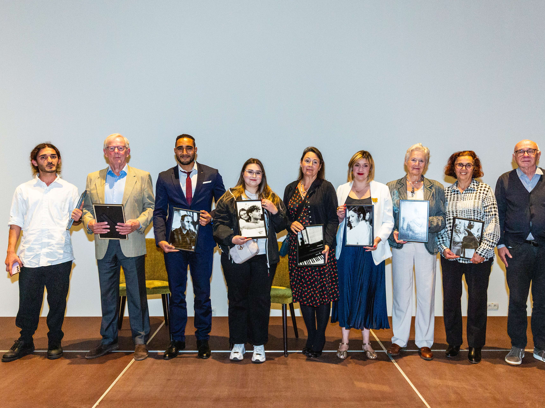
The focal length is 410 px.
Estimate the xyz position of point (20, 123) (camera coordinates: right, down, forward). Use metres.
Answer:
(-3.04, -0.98, 5.08)

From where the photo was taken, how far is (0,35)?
5.05 meters

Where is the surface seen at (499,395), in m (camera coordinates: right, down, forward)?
(1.64, 1.39, 2.95)

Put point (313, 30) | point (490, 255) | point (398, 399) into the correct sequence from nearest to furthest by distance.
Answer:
1. point (398, 399)
2. point (490, 255)
3. point (313, 30)

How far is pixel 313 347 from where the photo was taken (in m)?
3.65

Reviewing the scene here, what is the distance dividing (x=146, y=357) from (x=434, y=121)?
13.6ft

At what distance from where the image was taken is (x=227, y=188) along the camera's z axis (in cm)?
519

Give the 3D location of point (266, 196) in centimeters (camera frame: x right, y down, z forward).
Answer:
(-5, -6, 352)

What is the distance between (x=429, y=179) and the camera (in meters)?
3.65

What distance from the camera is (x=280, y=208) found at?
3.51m

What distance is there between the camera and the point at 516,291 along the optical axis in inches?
139

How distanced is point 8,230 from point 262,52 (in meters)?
3.76

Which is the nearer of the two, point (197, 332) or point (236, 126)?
point (197, 332)

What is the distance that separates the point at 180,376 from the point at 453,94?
14.4 feet

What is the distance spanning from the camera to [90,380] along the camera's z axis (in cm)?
325

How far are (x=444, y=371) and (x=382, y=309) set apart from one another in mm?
678

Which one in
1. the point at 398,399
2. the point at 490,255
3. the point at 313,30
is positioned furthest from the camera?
the point at 313,30

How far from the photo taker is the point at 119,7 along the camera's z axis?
16.5 ft

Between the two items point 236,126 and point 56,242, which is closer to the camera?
point 56,242

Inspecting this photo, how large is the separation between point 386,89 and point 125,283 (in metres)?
3.73

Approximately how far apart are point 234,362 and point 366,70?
364cm

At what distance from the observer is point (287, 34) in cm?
498

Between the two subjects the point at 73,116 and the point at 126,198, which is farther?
the point at 73,116
